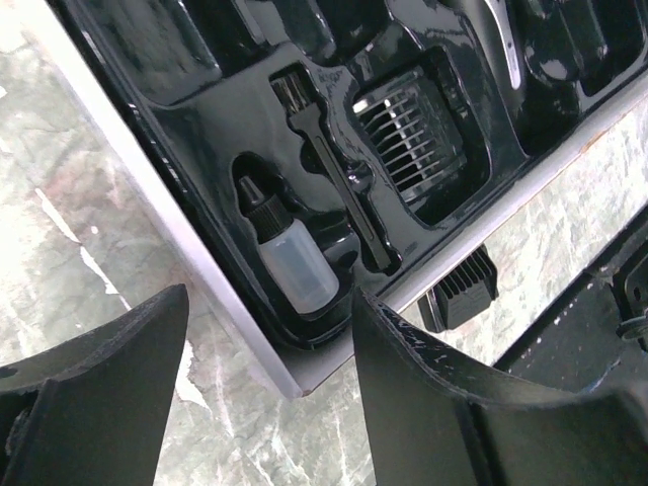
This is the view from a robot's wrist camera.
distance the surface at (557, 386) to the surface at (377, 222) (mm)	219
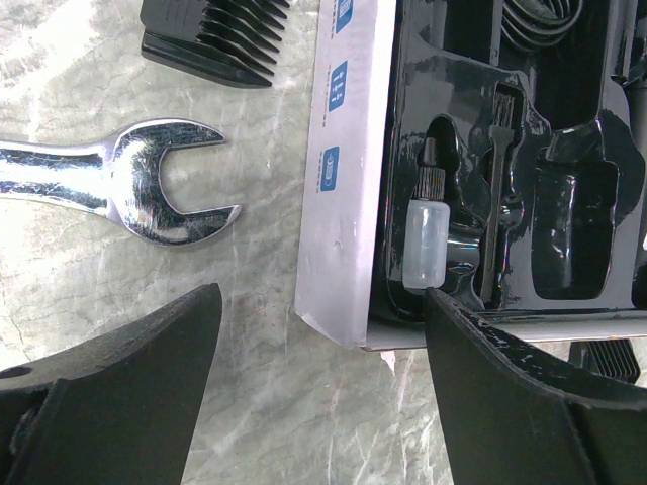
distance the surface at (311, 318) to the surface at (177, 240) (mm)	58
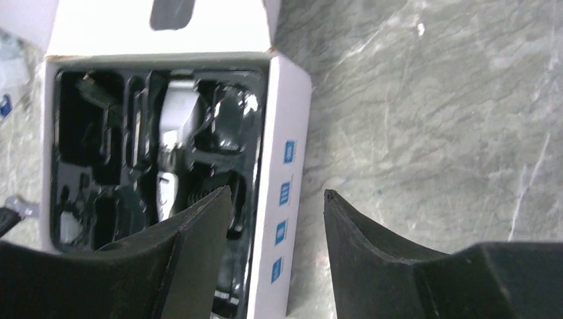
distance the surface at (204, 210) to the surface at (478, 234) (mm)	175
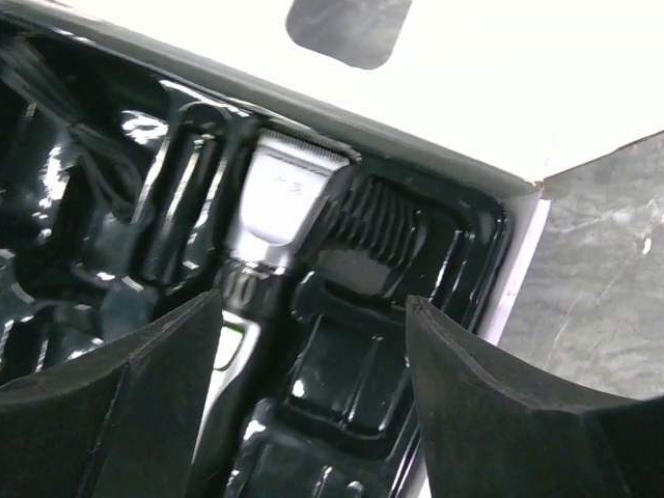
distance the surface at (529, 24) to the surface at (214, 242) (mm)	156
